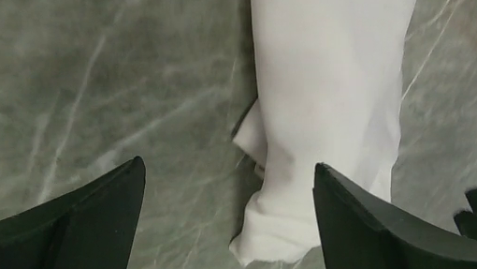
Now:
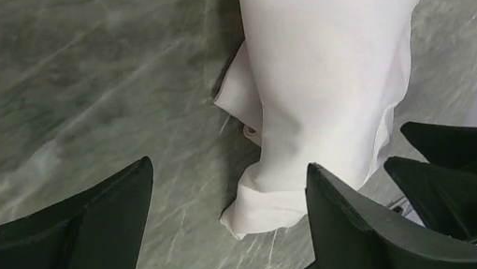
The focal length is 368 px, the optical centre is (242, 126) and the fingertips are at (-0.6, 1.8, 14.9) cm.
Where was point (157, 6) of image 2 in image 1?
[198, 64]
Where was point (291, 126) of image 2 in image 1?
[286, 161]
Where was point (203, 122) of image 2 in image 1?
[222, 155]
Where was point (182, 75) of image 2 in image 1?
[211, 116]
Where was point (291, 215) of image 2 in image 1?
[291, 248]
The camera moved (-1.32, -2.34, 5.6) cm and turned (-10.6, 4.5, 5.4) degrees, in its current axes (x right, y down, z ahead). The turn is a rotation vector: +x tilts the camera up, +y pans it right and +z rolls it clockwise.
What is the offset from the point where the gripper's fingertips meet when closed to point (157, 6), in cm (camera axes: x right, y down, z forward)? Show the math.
Same point in image 1: (198, 64)
Lens distortion: small, but there's too little parallax to triangulate reliably
Depth by eye ≈ 15.6 cm
Right of the camera = (x − centre x) × depth ÷ focal length = (157 − 242) × 15.6 ÷ 368 = -3.6 cm
Down from the camera = (y − centre y) × depth ÷ focal length = (6 − 126) × 15.6 ÷ 368 = -5.1 cm
Offset = (right, down, depth) − fingertips = (-3.6, -5.1, 15.6) − (-0.6, 1.8, 14.9) = (-3.0, -6.9, 0.7) cm
Is that point where the fingertips would close? no
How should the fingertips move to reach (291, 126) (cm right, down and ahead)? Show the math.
Same point in image 1: (286, 161)
Lens distortion: small
Corrected for the turn = (286, 161) rotated by (10.6, -4.5, -5.4) degrees = (257, 90)
Parallax in y = 90 − 126 = -36 px
Pixels from centre = 90 − 126 = -36 px
Depth = (focal length × move down − pixels from centre × move ahead) ÷ parallax = (368 × (-2.34) − (-36) × 5.6) ÷ (-36) = (-861.12 − (-201.6)) ÷ (-36) = -659.52 ÷ (-36) = 18.3 cm
Right of the camera = (x − centre x) × depth ÷ focal length = (291 − 242) × 18.3 ÷ 368 = 2.4 cm
Down from the camera = (y − centre y) × depth ÷ focal length = (126 − 126) × 18.3 ÷ 368 = 0.0 cm
Offset = (right, down, depth) − fingertips = (2.4, 0.0, 18.3) − (-0.6, 1.8, 14.9) = (3.0, -1.8, 3.4) cm
Is that point where the fingertips would close? no
